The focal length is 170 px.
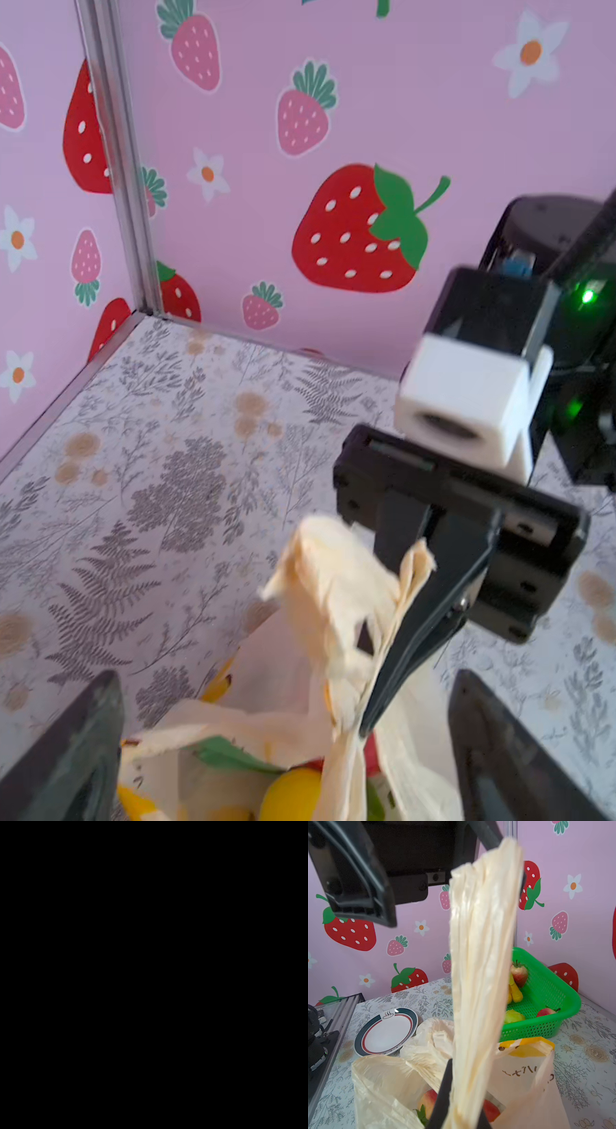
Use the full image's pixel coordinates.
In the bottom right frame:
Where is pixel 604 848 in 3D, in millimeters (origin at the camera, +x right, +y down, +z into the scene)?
(331, -275, 400)

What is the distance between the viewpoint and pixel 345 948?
2.143ft

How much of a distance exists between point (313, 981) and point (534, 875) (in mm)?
930

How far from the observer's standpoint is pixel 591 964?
0.503 m

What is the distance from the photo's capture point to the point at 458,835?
4.94 inches

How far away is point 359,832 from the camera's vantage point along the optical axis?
0.063 m

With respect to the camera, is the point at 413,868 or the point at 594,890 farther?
the point at 594,890

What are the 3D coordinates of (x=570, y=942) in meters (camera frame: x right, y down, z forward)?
(0.344, -0.097, 0.551)

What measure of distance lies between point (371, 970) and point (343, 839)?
2.401ft

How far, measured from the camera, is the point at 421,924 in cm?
69.6

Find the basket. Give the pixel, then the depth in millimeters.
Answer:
[551, 992], 463 millimeters

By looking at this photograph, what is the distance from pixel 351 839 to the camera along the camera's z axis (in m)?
0.063

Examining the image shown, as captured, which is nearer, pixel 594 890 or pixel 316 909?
pixel 594 890

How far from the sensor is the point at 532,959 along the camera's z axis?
0.554 meters

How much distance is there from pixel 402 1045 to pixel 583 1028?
458mm

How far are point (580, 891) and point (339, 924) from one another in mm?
791

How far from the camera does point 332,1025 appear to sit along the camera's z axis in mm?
585
